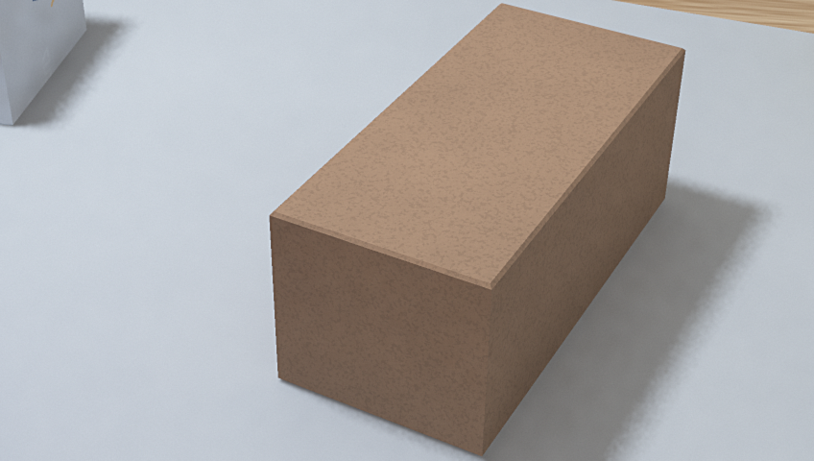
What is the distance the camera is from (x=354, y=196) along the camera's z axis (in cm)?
31.6

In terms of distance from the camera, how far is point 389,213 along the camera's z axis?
31.0cm

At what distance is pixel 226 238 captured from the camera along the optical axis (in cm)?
38.5

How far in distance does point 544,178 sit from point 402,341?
4.9 cm

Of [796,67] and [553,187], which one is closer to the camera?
[553,187]

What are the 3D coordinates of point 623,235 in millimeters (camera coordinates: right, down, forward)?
(56, 1, 372)

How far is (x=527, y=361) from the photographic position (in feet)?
1.075

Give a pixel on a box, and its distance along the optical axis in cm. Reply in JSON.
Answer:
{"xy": [473, 223], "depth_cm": 30.8}

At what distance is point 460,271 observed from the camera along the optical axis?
0.964 feet

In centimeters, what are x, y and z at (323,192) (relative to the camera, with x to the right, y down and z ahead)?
(-1.8, -0.8, 31.7)

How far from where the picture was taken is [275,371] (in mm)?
341

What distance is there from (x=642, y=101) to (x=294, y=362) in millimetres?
106

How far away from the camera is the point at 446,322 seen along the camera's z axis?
301 millimetres

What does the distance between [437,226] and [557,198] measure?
2.9cm

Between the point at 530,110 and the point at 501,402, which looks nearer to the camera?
the point at 501,402

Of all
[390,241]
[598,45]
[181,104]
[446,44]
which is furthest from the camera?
[446,44]

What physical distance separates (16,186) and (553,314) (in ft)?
0.534

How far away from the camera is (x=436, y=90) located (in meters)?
0.354
